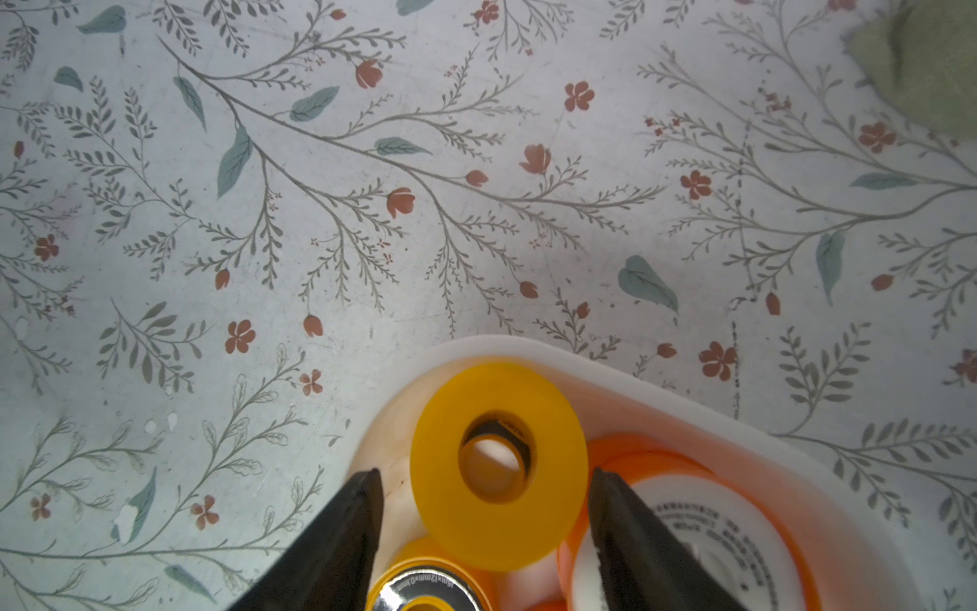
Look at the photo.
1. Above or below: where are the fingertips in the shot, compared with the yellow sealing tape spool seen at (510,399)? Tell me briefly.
The fingertips appear below the yellow sealing tape spool seen at (510,399) in the shot.
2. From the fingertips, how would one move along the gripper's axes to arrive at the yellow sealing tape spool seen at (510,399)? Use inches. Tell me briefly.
0.3 inches to the right, 0.2 inches up and 1.1 inches forward.
